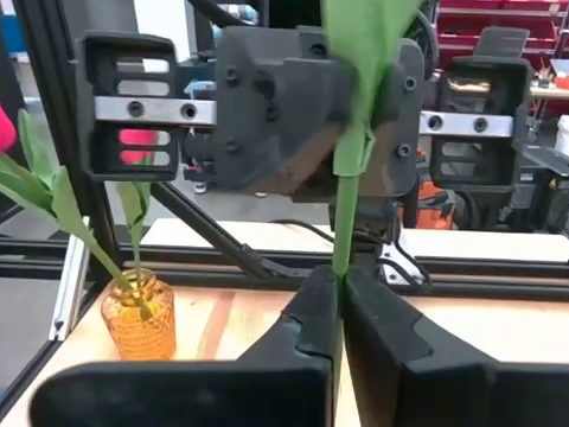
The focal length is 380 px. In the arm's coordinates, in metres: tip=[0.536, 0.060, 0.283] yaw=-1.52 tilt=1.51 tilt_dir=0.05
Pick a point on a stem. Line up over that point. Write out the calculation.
Stem: at (345, 225)
Where the gripper would land: (341, 280)
Error right in the picture ≈ 0.001 m
Error up in the picture ≈ -0.002 m
Picture right, in the arm's axes = (cos(yaw), sin(yaw)) = (cos(-1.52), sin(-1.52)) = (0.051, -0.999)
Picture up, in the arm's axes = (-sin(yaw), cos(yaw)) = (0.999, 0.051)
Move = error right × picture right + error up × picture up = 0.001 × (0.051, -0.999) + (-0.002) × (0.999, 0.051) = (-0.002, -0.001) m
Target = tip + move = (0.536, 0.060) + (-0.002, -0.001) = (0.534, 0.059) m
Length of the move = √((-0.002)² + (-0.001)²) = 0.002 m
Lined up already (within 0.02 m)? 0.002 < 0.02, so yes
